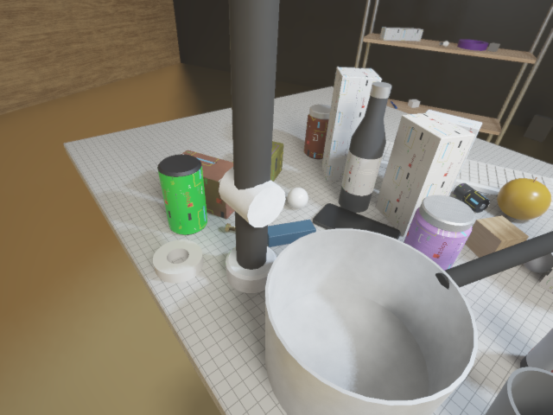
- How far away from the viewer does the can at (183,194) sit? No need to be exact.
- About 0.49 m
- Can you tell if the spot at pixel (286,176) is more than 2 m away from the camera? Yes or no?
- No
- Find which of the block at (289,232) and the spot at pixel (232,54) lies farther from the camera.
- The block at (289,232)
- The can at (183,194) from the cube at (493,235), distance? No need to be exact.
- About 0.49 m
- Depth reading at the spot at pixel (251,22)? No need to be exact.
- About 0.26 m
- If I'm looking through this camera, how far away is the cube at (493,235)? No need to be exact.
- About 0.50 m
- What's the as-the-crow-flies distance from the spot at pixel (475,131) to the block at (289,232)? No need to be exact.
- About 0.35 m
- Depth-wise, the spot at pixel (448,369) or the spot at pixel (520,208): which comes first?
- The spot at pixel (448,369)
